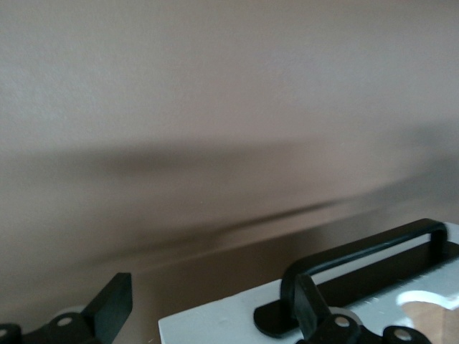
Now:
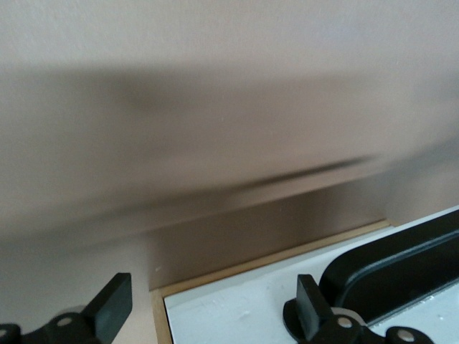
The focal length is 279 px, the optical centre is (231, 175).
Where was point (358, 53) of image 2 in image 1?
[306, 144]
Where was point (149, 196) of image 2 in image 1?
[141, 275]
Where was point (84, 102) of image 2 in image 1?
[90, 204]
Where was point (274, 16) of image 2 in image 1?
[234, 127]
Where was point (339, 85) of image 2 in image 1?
[295, 169]
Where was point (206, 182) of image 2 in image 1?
[190, 258]
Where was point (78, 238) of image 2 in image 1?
hidden
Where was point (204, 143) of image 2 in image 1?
[186, 226]
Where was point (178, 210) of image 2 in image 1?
[167, 285]
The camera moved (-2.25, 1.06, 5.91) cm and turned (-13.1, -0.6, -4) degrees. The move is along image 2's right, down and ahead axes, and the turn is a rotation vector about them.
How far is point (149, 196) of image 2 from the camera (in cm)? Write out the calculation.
Same point in image 1: (141, 275)
Lens distortion: small
Corrected for the turn = (141, 275) rotated by (13.1, 0.6, 4) degrees = (144, 201)
Parallax in x = 144 - 149 = -5 px, too small to triangulate
Estimated depth ≈ 24.4 cm
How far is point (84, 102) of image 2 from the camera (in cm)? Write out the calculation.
Same point in image 1: (90, 204)
Lens distortion: small
Corrected for the turn = (90, 204) rotated by (13.1, 0.6, 4) degrees = (93, 130)
Parallax in y = 130 - 102 = 28 px
Pixels from centre = 130 - 175 = -45 px
Depth = (focal length × move down - pixels from centre × move ahead) / parallax = (279 × 1.06 - (-45) × 5.91) / 28 = (295.74 - (-265.95)) / 28 = 561.69 / 28 = 20.1 cm
